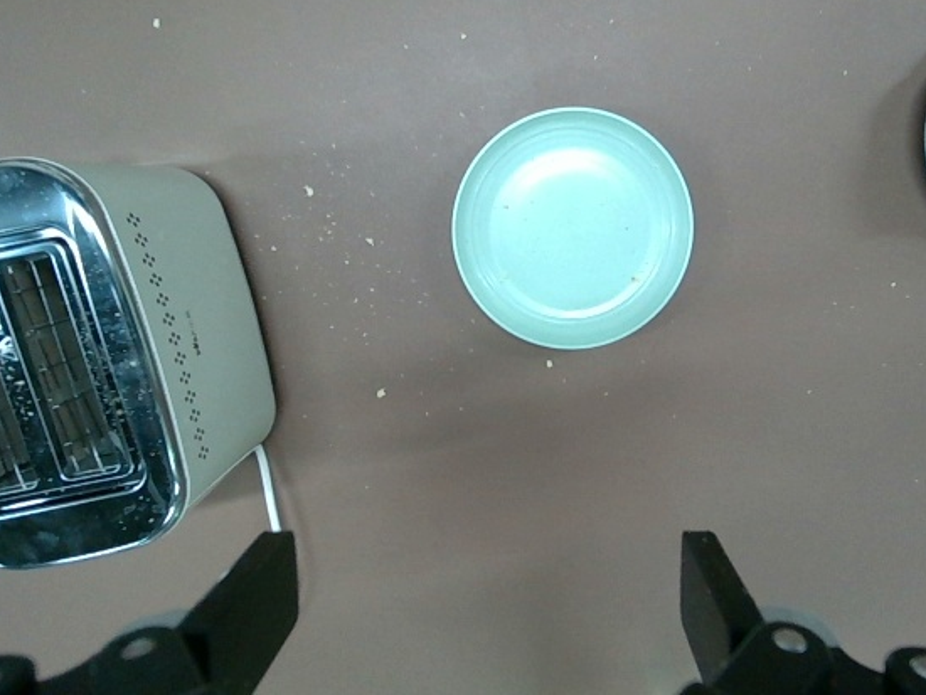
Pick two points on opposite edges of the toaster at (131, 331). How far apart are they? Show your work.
Actual size ≈ 24.9 cm
Edges: (131, 167), (131, 547)
Apparent size = 547 - 167 = 380 px
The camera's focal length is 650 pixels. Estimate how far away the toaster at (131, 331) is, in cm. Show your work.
Depth = focal length * actual size / apparent size = 650 * 24.9 / 380 = 42.6 cm
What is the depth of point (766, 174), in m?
0.559
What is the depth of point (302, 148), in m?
0.547
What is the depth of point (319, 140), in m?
0.546
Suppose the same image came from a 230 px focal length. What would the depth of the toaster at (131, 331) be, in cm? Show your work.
Depth = focal length * actual size / apparent size = 230 * 24.9 / 380 = 15.1 cm
